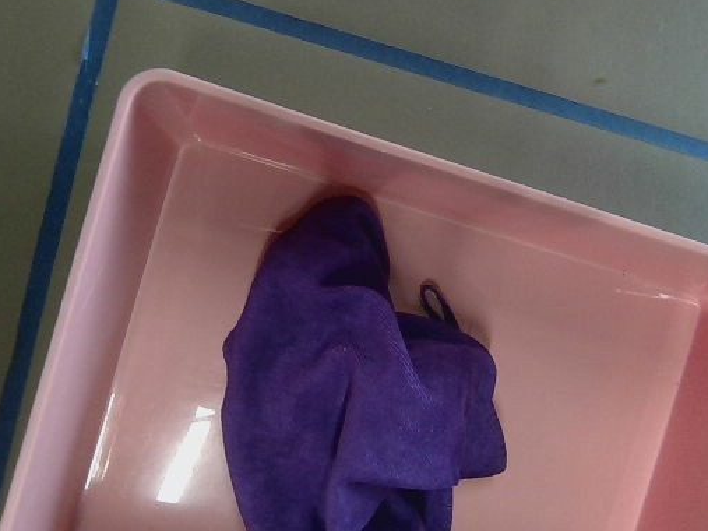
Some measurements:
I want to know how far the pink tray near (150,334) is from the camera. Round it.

Roughly 32 cm.

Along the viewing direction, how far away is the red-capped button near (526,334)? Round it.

I can't tell, because I don't see any red-capped button.

